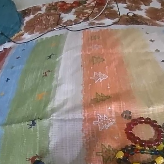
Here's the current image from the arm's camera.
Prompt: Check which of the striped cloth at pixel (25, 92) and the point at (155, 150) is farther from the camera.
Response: The striped cloth at pixel (25, 92).

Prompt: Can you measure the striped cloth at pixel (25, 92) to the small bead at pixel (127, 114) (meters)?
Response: Approximately 0.256 m.

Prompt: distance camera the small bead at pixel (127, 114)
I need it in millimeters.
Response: Approximately 296 mm.

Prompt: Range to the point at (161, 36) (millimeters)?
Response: Approximately 521 mm.

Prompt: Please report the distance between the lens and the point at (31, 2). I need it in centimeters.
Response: Approximately 87.4 cm.

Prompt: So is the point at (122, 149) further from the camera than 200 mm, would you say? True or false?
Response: True.

